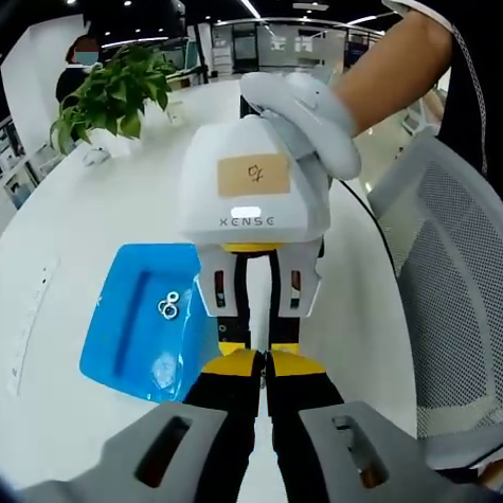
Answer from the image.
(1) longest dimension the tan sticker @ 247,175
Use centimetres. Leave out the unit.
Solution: 2.5
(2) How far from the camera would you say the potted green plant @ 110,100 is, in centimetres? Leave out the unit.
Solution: 35.9
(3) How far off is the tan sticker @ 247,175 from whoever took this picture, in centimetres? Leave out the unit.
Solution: 7.7
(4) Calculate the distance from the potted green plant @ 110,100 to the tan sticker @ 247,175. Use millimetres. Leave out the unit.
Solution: 572
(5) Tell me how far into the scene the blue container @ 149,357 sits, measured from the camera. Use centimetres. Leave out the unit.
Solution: 20.4
